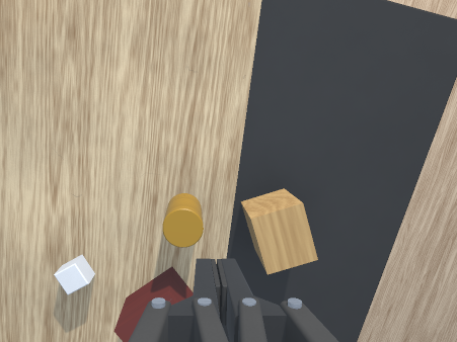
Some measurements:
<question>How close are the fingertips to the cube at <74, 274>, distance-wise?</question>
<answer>About 0.15 m.</answer>
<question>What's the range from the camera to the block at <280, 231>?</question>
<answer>About 0.24 m.</answer>
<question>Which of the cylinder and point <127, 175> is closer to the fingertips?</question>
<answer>The cylinder.</answer>
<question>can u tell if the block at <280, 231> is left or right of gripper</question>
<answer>Right.</answer>
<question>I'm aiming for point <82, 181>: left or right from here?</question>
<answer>Left.</answer>
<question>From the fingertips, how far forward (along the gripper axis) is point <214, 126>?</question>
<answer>About 0.12 m.</answer>
